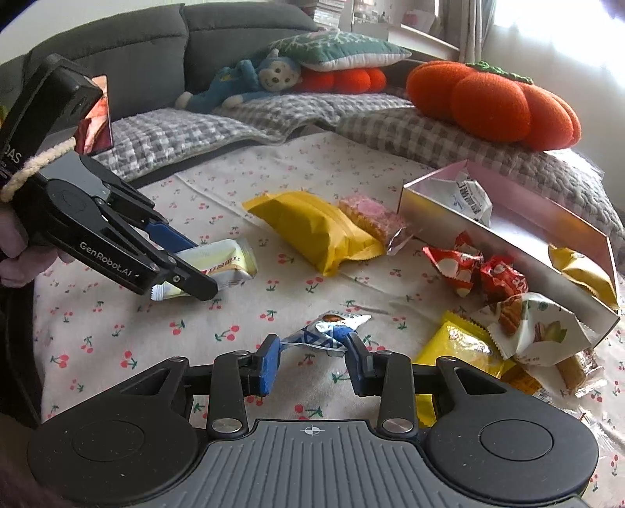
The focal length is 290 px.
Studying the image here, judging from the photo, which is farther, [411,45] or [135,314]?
[411,45]

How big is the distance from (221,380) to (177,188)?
37.7 cm

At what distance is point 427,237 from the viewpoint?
274 mm

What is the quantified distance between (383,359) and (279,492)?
6.3 centimetres

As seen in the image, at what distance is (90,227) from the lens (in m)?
0.112

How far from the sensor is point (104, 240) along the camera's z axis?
4.58 inches

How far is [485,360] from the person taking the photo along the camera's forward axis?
0.489ft

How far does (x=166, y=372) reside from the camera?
0.079 meters

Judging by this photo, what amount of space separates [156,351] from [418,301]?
0.199 meters

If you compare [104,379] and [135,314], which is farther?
[135,314]

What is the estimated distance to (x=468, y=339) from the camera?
16.3 cm

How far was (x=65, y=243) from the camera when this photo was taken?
0.105 meters

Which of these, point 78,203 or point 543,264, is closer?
point 78,203

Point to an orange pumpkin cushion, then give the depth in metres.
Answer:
(496, 102), 0.326 metres

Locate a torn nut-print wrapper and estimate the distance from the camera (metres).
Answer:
(535, 328), 0.145 metres

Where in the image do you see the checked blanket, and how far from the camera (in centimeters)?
(188, 133), 42.9 centimeters

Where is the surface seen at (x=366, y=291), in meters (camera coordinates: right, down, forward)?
(0.042, 0.017, 0.229)

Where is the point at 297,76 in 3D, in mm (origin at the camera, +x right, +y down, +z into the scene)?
(-42, -510, 648)

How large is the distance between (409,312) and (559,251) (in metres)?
0.205

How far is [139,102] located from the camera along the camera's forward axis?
0.666 metres
